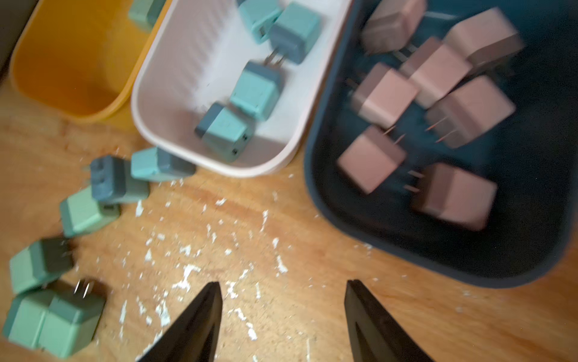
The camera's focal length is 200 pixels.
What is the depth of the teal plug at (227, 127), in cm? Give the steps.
Physical size ≈ 4.1 cm
Opposite edges: (211, 149), (237, 115)
Size in pixels = √((237 - 211)² + (149 - 115)²) = 43 px
Depth = focal length × physical size / size in pixels = 200 × 4.1 / 43 = 19.1 cm
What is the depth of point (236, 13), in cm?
25.9
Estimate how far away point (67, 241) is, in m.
0.242
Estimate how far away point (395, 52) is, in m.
0.213
